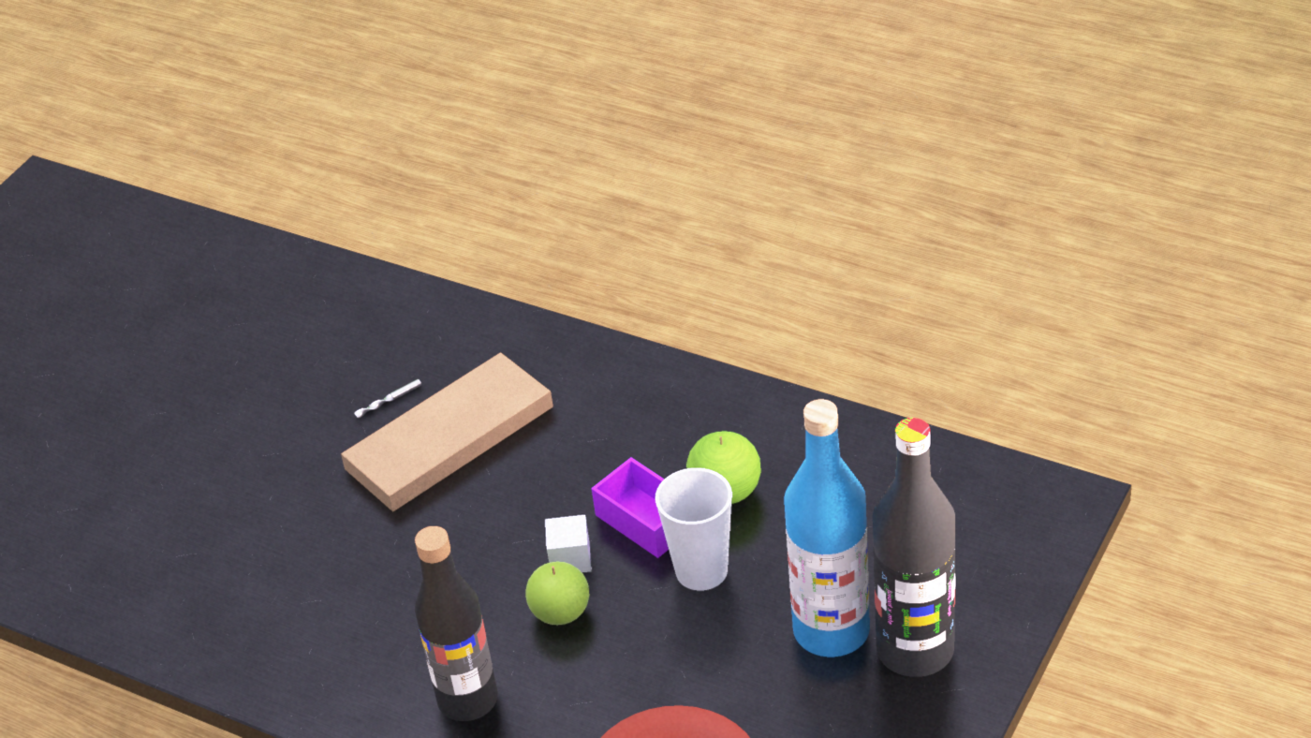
Input: The bottle at (827, 542) or the box at (447, 431), farther from camera?
1. the bottle
2. the box
Output: 2. the box
Input: Could you check if the cup at (697, 525) is closer to the camera than 3 m?
1. No
2. Yes
Output: 2. Yes
Input: How far is the tray at (632, 505) from where the picture was taken?
1. 3.7 m
2. 2.4 m
Output: 2. 2.4 m
Input: Is the point at (826, 423) farther from the camera than the point at (403, 407)?
1. Yes
2. No
Output: 2. No
Input: What is the true 3D distance from the cup at (697, 525) to the box at (447, 431)?
1. 0.4 m
2. 0.8 m
3. 0.6 m
Output: 1. 0.4 m
Input: Tell me how far into the scene the point at (499, 52) sits, measured from the camera.
1. 2.1 m
2. 4.3 m
3. 1.0 m
4. 8.8 m
Output: 2. 4.3 m
